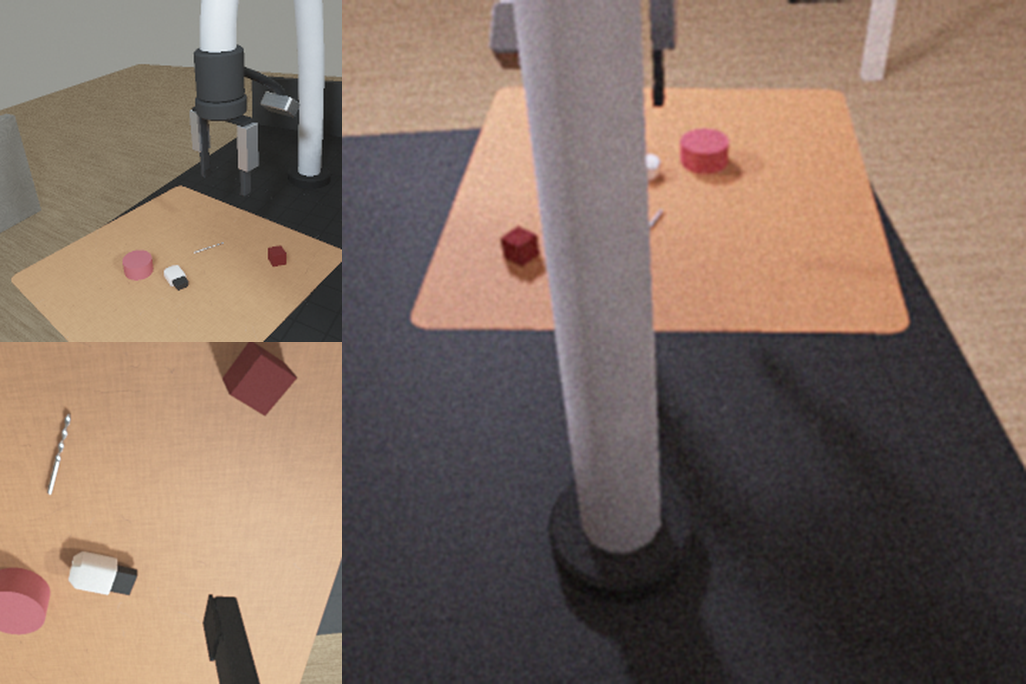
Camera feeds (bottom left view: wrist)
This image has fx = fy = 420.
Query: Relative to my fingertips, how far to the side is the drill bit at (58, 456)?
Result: Maybe 2.6 centimeters left.
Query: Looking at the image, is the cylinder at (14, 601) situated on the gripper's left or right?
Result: Left.
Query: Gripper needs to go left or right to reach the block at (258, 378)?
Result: right
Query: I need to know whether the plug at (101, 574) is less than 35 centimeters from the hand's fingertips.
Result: yes
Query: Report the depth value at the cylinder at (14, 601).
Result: Maybe 30.6 centimeters.
